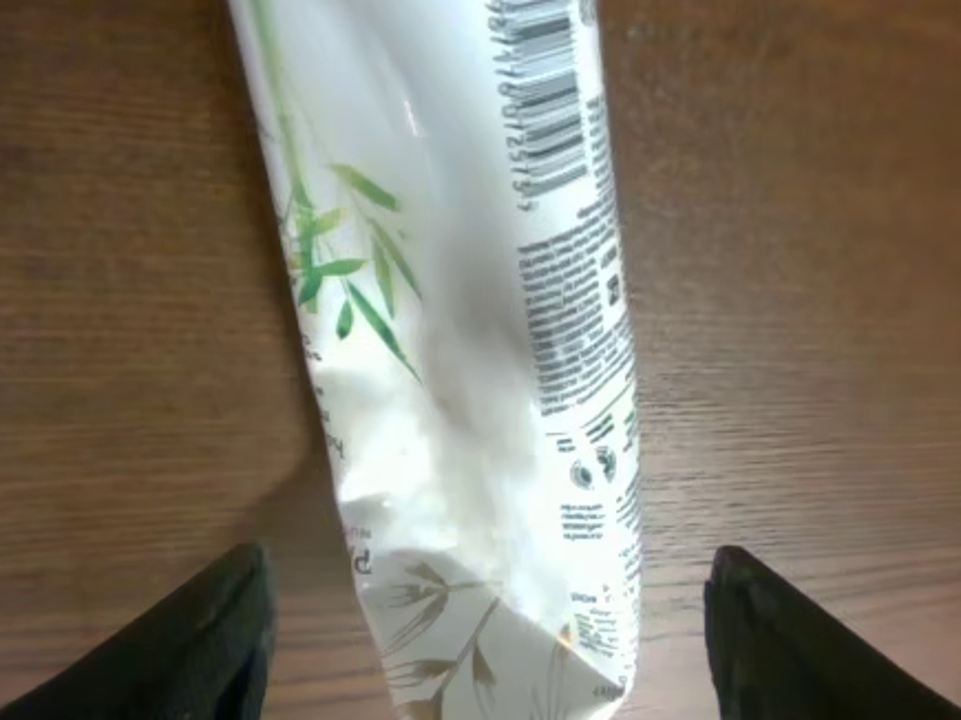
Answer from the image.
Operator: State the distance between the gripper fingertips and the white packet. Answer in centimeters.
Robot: 7.2cm
